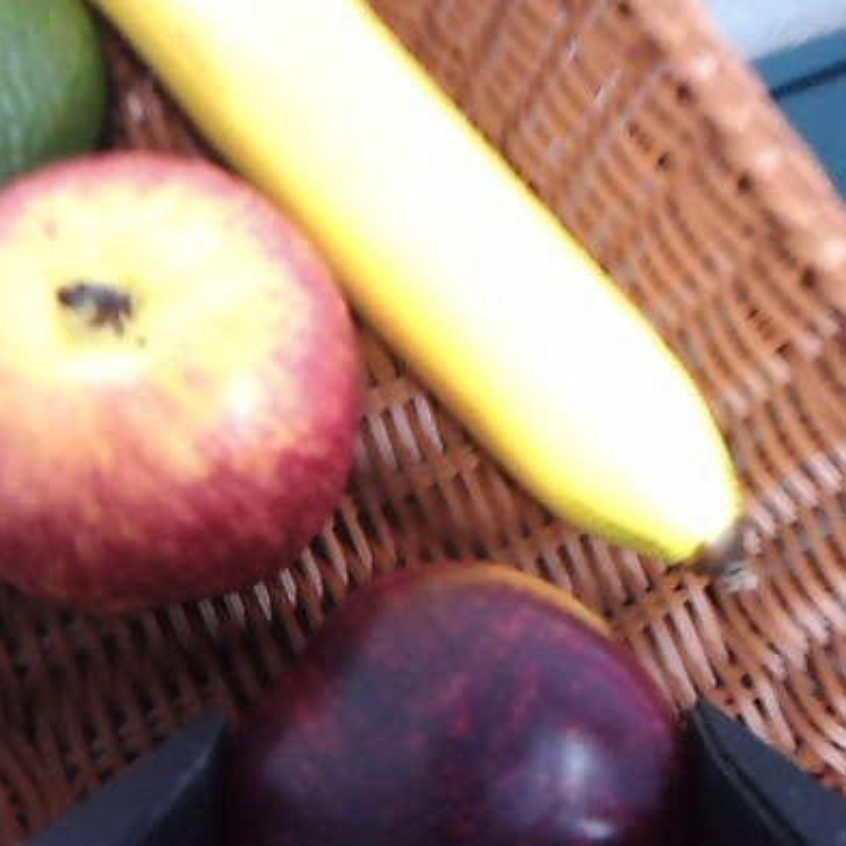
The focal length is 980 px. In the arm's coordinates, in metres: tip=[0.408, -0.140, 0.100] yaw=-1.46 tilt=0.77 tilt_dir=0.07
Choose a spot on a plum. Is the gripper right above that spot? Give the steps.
Plum: at (457, 793)
Where the gripper would land: (469, 735)
Error right in the picture ≈ -0.003 m
Error up in the picture ≈ -0.009 m
Picture right, in the arm's axes = (cos(yaw), sin(yaw)) = (cos(-1.46), sin(-1.46)) = (0.111, -0.994)
Picture up, in the arm's axes = (-sin(yaw), cos(yaw)) = (0.994, 0.111)
Move = error right · picture right + error up · picture up = -0.003 · (0.111, -0.994) + (-0.009) · (0.994, 0.111) = (-0.009, 0.002) m
Goal = tip + move = (0.408, -0.140) + (-0.009, 0.002) = (0.399, -0.138) m
Distance to move = √((-0.009)² + 0.002²) = 0.009 m
Lined up (within 0.02 m)? 0.009 < 0.02, so yes
